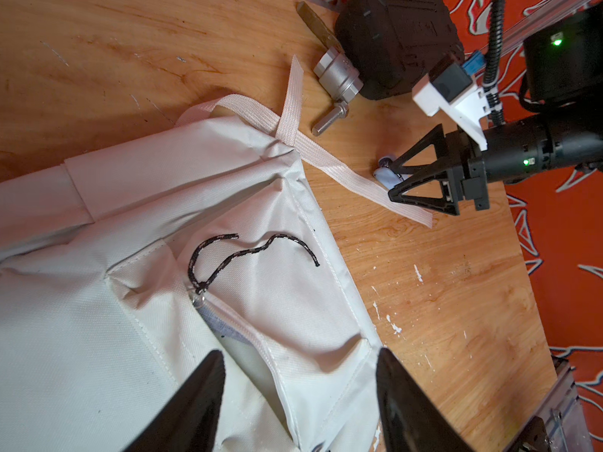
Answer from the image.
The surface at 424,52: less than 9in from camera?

No.

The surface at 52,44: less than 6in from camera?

No.

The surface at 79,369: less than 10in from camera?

Yes.

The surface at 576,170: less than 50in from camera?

Yes.

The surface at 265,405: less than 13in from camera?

Yes.

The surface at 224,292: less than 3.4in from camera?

No.

